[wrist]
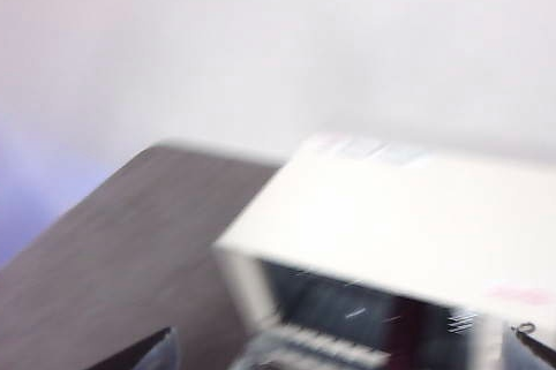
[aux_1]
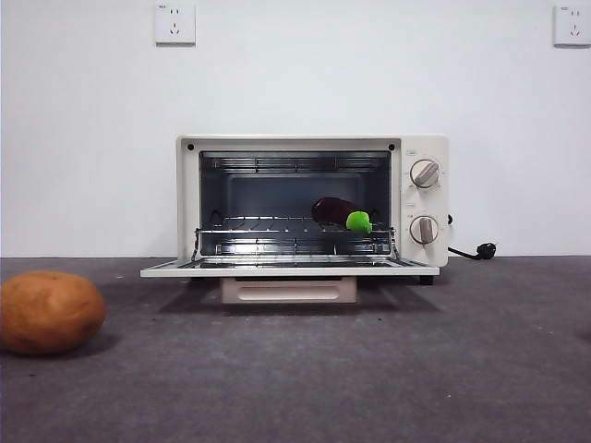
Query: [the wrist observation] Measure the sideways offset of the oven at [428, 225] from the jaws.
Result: 8.6 cm right or so.
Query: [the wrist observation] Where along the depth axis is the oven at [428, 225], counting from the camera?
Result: I'd estimate 53.6 cm.
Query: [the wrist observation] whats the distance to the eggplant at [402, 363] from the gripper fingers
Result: 42.6 cm.
